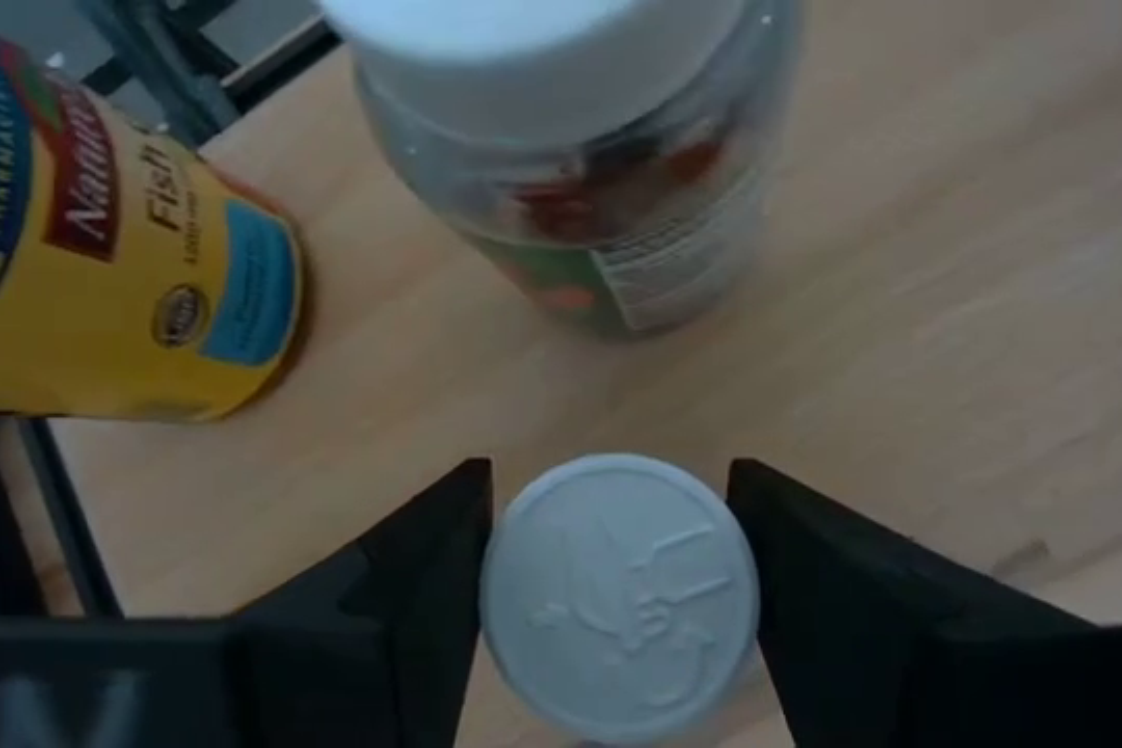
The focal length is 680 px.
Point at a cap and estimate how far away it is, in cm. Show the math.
Position in the image: (620, 601)
Edges: (481, 599), (757, 599)
Apparent size = 757 - 481 = 276 px
Actual size ≈ 3.6 cm
Depth = focal length * actual size / apparent size = 680 * 3.6 / 276 = 8.9 cm
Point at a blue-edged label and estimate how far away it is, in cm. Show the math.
Position in the image: (254, 314)
Edges: (242, 365), (268, 217)
Apparent size = sqrt((268 - 242)^2 + (365 - 217)^2) = 150 px
Actual size ≈ 3.8 cm
Depth = focal length * actual size / apparent size = 680 * 3.8 / 150 = 17.2 cm
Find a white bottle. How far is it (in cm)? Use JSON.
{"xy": [574, 115], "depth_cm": 6.7}
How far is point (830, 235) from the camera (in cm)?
16.2
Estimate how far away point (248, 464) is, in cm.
18.9
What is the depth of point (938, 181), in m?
0.158
